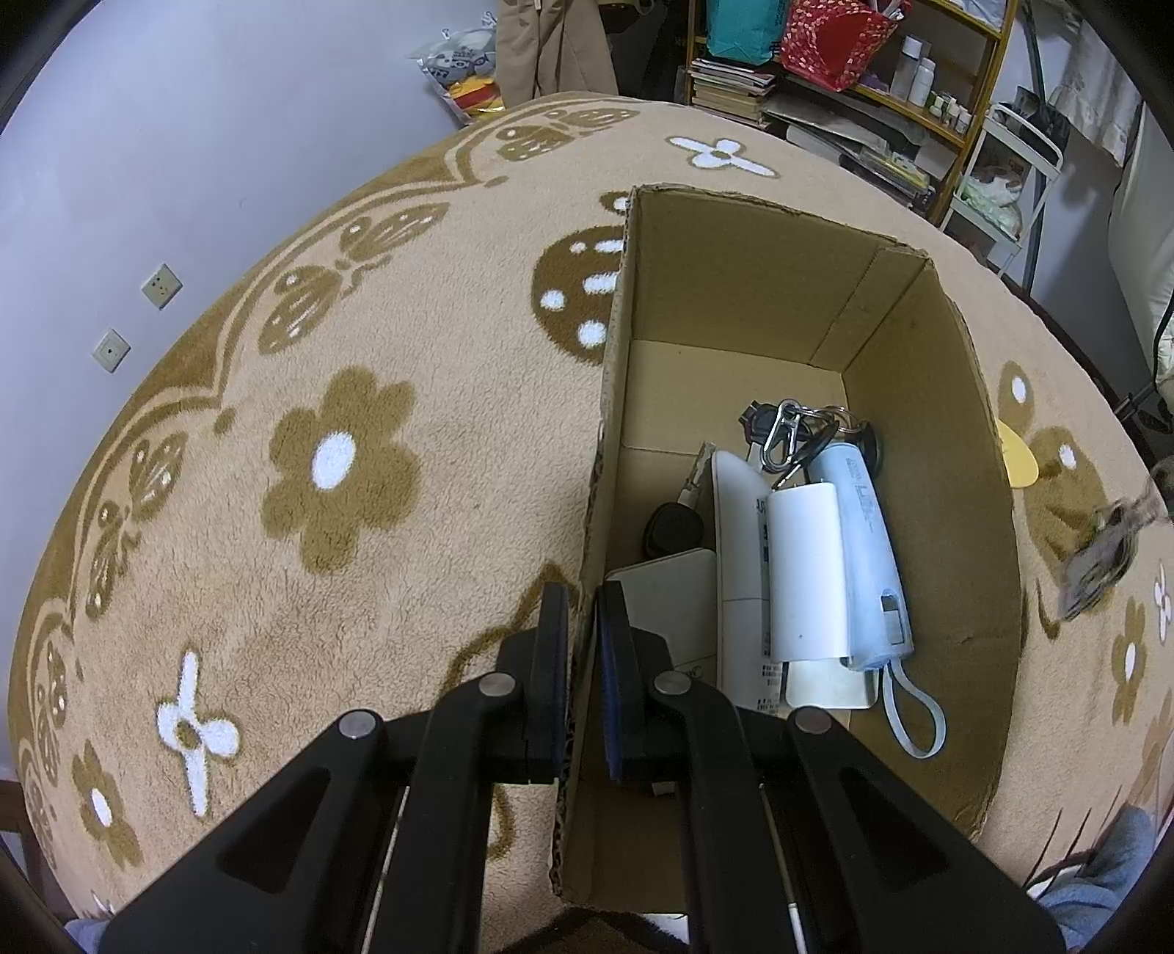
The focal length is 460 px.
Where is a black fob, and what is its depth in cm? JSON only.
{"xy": [672, 528], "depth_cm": 20.7}
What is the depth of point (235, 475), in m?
0.24
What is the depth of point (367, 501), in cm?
22.6
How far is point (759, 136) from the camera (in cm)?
37.7
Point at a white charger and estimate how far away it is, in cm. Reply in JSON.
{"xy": [804, 573], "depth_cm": 14.0}
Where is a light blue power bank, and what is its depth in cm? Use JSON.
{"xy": [870, 542], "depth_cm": 16.7}
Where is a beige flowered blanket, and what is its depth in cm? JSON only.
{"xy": [353, 454], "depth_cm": 23.8}
